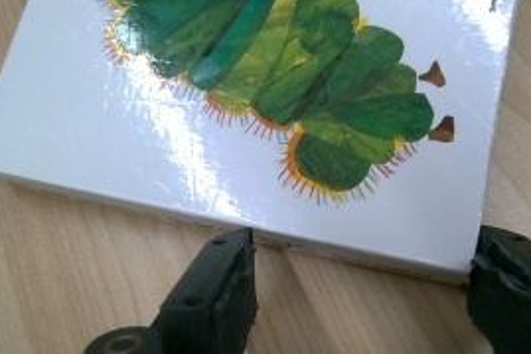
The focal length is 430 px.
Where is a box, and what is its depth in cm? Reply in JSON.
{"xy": [310, 163], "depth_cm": 10.0}
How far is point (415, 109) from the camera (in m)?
0.097
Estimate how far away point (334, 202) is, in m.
0.098
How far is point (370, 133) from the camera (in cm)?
10.0
